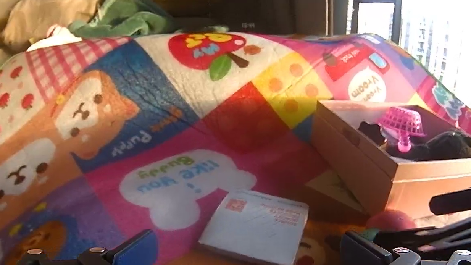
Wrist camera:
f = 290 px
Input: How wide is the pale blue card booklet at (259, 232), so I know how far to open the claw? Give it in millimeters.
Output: approx. 80 millimeters
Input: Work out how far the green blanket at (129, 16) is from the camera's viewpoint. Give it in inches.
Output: approx. 30 inches
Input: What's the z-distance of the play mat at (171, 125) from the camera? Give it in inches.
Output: approx. 16 inches
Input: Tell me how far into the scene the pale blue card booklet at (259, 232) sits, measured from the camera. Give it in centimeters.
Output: approx. 23 centimeters
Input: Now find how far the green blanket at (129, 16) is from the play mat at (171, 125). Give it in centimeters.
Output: approx. 59 centimeters
